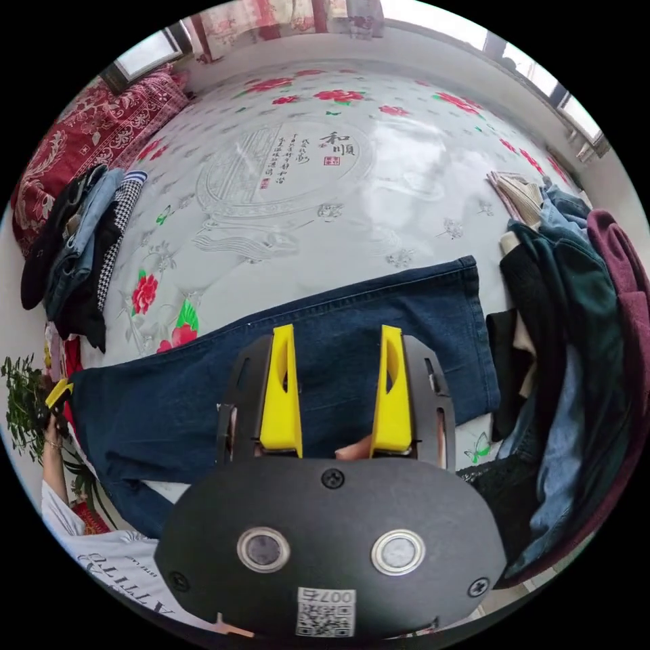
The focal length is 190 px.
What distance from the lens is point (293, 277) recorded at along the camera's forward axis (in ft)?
0.783

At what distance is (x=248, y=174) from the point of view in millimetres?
265

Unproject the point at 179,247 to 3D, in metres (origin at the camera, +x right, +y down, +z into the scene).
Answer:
(-0.260, -0.151, 0.258)

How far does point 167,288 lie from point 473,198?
568 millimetres

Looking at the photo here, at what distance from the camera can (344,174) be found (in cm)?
25.2

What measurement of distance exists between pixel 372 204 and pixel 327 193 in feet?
0.237

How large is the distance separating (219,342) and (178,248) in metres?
0.205

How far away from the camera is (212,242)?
253mm

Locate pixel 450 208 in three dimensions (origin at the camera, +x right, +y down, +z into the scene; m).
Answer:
(0.204, -0.205, 0.236)

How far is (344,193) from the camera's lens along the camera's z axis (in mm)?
248

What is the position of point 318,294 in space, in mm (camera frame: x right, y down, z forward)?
(-11, -48, 230)

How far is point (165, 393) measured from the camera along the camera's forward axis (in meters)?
0.220

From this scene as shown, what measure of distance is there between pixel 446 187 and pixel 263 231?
324 millimetres

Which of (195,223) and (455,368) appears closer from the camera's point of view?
(455,368)

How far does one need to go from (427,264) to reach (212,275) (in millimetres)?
307

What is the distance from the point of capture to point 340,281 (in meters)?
0.235

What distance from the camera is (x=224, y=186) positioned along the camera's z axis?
266mm

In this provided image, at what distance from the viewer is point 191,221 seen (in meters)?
0.262

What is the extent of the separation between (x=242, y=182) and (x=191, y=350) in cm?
30.1
